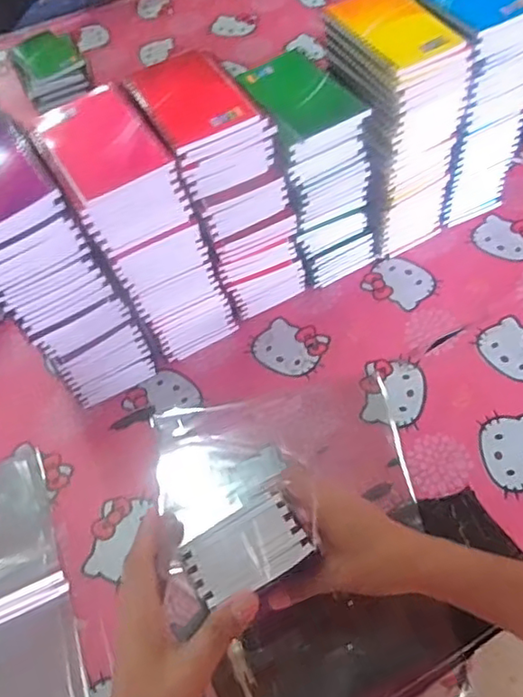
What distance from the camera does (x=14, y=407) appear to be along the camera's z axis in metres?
0.710

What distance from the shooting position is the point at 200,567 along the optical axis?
0.462 m

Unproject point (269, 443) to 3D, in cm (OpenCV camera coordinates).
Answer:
(0.9, 10.3, 65.1)

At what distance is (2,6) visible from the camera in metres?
1.273

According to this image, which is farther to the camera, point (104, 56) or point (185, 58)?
point (104, 56)

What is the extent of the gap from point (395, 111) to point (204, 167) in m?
0.200

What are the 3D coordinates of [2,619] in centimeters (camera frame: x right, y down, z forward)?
(-24.4, 25.6, 57.9)

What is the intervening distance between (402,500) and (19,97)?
36.80 inches

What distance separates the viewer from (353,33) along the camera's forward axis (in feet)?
1.896

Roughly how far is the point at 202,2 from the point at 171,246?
0.817 metres

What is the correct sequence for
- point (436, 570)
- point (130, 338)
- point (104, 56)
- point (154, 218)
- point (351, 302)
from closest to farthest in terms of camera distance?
point (436, 570) → point (154, 218) → point (130, 338) → point (351, 302) → point (104, 56)

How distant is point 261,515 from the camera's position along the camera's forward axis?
47.0 cm

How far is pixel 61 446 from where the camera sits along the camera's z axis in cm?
67.7

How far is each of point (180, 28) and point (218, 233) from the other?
2.390 feet

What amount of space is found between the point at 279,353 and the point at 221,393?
8.4cm

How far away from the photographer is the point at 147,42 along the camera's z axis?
110.9 cm

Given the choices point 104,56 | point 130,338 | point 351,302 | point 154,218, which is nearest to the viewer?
point 154,218

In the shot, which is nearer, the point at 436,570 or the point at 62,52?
the point at 436,570

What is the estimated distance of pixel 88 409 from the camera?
0.694m

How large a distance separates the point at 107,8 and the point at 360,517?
3.749ft

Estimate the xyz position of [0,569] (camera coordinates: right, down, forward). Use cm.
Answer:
(-26.3, 22.2, 61.8)

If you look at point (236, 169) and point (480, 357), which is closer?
point (236, 169)

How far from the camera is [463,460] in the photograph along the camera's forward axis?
0.612 m
